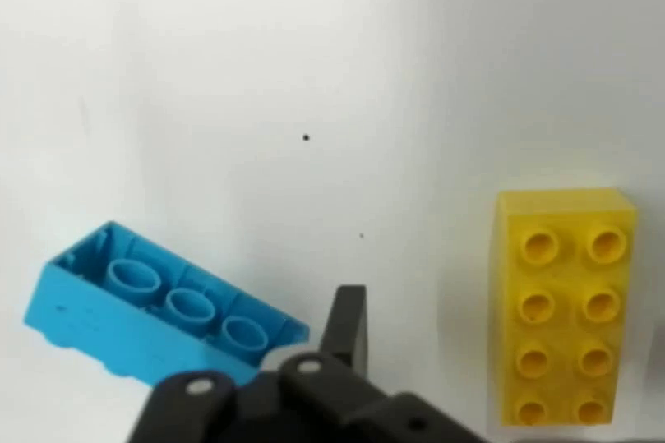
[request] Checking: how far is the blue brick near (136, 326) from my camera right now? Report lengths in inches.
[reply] 5.9in.
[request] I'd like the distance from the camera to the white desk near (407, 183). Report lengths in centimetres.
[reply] 16.5cm.
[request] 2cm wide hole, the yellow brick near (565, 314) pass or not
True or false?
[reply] False.
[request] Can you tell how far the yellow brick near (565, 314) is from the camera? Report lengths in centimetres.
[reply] 15.6cm.
